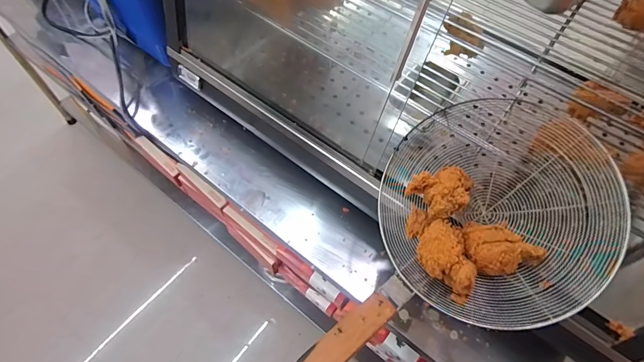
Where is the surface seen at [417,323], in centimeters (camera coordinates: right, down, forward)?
(15.7, 23.6, 61.2)

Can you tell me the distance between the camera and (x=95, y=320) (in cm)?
200.0

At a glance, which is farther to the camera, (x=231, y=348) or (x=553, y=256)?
(x=231, y=348)

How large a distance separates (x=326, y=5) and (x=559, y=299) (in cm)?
61.1

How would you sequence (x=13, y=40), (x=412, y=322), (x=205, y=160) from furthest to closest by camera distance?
(x=13, y=40)
(x=205, y=160)
(x=412, y=322)

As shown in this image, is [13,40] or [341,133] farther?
[13,40]

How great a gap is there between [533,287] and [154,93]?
2.722 ft

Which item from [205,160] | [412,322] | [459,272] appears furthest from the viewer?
[205,160]

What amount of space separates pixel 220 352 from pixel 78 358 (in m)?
1.103

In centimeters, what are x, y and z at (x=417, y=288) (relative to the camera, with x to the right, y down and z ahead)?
(12.3, 13.9, 47.6)

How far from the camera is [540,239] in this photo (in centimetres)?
49.2

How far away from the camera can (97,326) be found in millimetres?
2019

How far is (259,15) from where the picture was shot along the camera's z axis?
0.675 meters

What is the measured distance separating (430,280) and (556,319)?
144 mm

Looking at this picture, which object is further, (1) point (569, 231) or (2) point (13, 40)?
(2) point (13, 40)

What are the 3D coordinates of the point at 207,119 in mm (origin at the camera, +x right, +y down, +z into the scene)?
(-249, -134, 805)

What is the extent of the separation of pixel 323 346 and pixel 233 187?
0.415 m

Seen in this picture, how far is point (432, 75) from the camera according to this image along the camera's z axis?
2.373 feet

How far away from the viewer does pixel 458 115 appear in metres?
0.676

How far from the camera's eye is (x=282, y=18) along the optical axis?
0.688m

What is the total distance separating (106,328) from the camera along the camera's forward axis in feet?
6.768

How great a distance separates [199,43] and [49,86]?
1404 mm

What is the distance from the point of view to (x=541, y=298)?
453 mm
